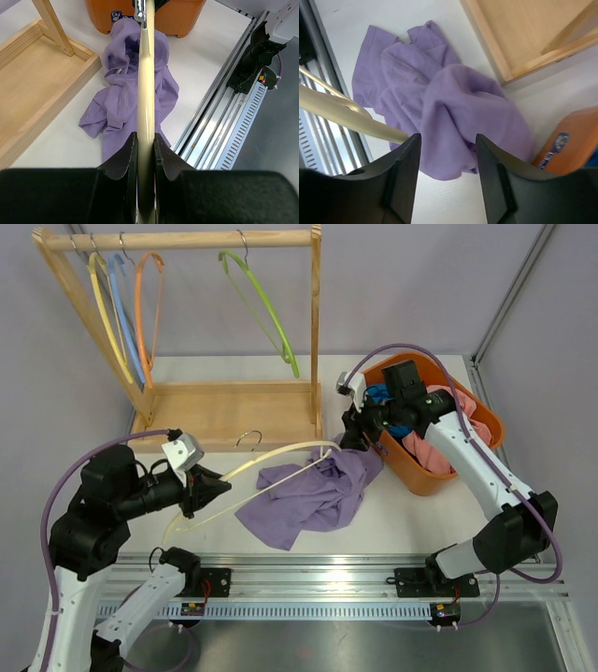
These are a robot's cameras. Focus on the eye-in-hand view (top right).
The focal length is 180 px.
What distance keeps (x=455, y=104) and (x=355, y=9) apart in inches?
13.87

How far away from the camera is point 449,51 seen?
0.344 meters

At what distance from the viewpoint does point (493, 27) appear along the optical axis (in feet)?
1.184

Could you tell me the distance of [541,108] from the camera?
1.140 feet

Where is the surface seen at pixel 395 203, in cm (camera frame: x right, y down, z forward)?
(-2.3, 3.8, 7.8)

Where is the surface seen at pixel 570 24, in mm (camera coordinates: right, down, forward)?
(163, -122, 245)

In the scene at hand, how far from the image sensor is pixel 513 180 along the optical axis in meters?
0.063

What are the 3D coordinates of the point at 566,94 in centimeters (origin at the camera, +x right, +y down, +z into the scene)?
(22.0, -3.7, 34.2)

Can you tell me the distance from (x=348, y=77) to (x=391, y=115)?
17.2 cm

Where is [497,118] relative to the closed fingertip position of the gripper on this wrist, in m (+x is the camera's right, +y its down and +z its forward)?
(0.072, -0.013, 0.123)

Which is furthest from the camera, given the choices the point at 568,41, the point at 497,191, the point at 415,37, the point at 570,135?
the point at 415,37

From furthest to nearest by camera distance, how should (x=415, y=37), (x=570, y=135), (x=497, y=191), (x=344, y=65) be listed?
(x=344, y=65)
(x=415, y=37)
(x=570, y=135)
(x=497, y=191)

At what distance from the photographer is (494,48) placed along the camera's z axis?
314 mm

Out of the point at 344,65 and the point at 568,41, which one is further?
the point at 344,65

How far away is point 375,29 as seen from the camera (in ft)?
1.303

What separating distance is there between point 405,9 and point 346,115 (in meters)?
0.365

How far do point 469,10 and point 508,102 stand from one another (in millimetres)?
185

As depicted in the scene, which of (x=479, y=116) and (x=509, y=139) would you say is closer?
(x=479, y=116)

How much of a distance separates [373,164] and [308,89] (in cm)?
5.6

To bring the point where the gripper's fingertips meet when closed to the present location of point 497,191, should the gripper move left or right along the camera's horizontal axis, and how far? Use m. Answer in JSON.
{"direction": "right", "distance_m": 0.023}

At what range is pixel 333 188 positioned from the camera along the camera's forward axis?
4.2 cm

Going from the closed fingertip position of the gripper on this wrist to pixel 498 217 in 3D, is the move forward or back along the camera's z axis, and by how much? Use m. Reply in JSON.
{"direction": "back", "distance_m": 0.069}

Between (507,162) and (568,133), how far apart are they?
22.2 centimetres

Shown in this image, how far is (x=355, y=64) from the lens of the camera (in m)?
0.405

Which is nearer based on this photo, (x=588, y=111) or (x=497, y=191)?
(x=497, y=191)

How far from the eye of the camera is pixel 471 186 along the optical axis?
1.182ft

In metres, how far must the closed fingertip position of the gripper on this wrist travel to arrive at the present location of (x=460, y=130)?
0.112
